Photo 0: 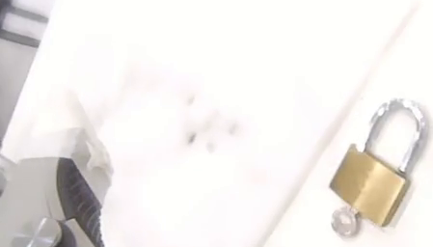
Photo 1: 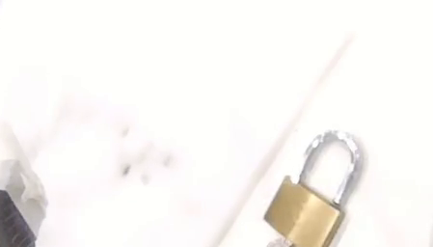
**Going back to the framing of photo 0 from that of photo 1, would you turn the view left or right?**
left

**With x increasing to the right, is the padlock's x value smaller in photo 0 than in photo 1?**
no

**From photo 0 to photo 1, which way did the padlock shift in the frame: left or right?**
left

